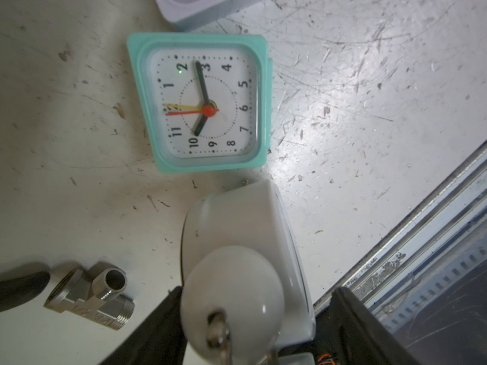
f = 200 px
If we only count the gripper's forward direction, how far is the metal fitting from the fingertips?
3.2 centimeters
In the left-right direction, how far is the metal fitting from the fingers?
Left: 12.0 centimeters
